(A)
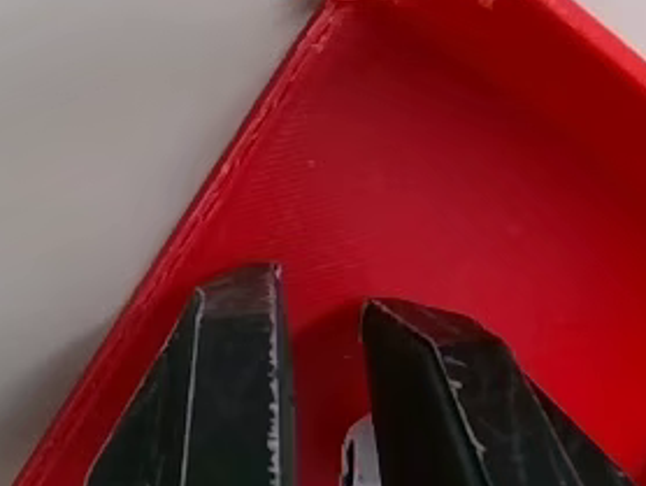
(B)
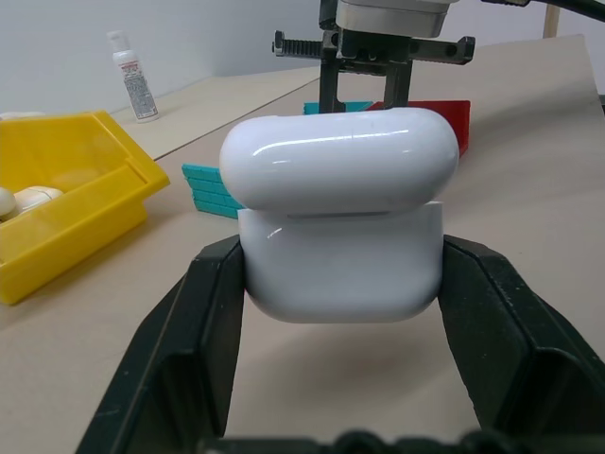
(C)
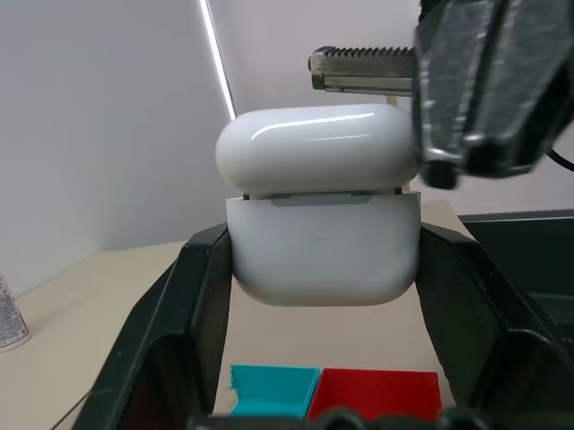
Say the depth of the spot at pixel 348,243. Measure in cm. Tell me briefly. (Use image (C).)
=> Around 8.4 centimeters.
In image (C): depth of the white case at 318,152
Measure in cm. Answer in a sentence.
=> That's 7.5 centimeters.
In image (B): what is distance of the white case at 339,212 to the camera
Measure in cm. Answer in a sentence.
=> I'd say 8.1 centimeters.
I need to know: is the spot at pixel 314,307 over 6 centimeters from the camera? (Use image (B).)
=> yes
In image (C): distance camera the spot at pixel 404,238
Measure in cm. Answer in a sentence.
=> It's roughly 8.4 centimeters from the lens.
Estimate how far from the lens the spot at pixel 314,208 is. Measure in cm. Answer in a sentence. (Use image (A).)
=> I'd estimate 10.5 centimeters.
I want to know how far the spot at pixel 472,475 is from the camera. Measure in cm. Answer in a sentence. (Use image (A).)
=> The spot at pixel 472,475 sits about 6.8 centimeters away.
